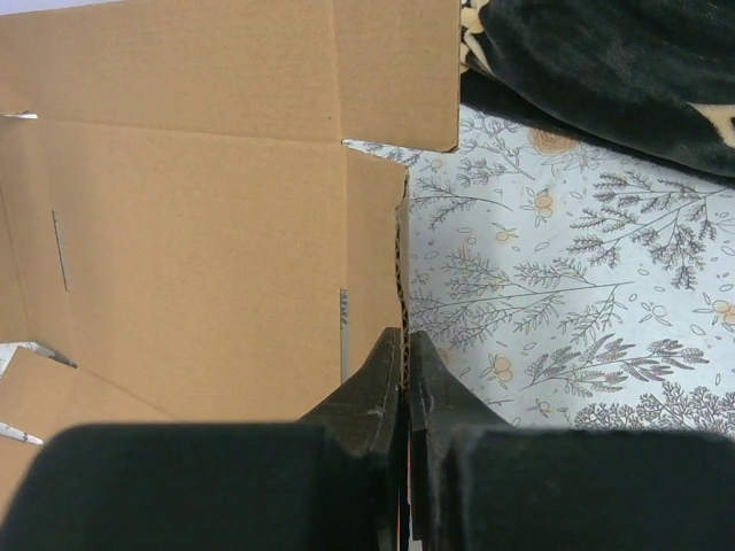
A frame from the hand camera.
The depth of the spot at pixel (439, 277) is 14.1 in.
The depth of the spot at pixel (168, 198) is 10.7 in.
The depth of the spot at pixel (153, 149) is 10.5 in.
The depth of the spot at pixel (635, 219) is 13.2 in.
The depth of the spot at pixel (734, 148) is 11.5 in.
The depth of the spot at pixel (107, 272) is 13.1 in.
